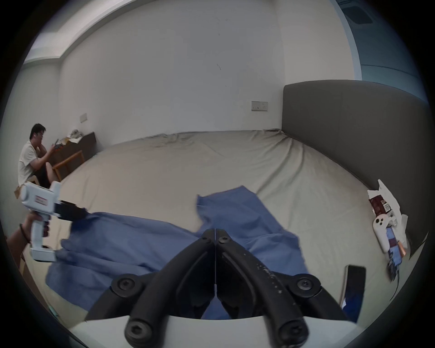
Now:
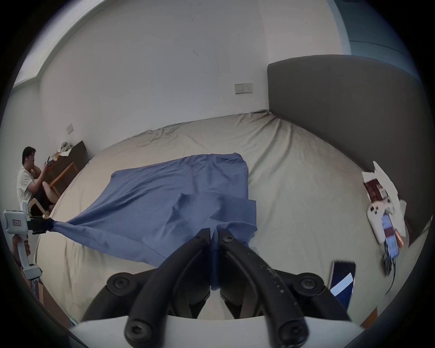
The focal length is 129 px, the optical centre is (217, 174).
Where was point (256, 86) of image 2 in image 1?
[271, 105]
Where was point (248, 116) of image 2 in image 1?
[262, 133]
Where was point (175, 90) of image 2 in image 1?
[195, 99]
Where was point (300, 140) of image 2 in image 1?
[312, 158]
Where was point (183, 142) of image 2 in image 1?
[199, 148]
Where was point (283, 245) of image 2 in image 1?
[302, 248]
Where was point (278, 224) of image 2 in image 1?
[296, 229]
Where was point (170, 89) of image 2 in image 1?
[190, 97]
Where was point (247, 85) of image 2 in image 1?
[263, 103]
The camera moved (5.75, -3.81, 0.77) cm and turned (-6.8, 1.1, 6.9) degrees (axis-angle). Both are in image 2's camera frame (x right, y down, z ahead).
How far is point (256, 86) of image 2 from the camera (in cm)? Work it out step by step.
Match in image 1: (271, 105)
Lens distortion: too large to triangulate
Estimated depth ≈ 101.3 cm
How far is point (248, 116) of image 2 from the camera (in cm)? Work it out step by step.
Match in image 1: (262, 133)
Lens distortion: too large to triangulate
Estimated depth ≈ 104.3 cm
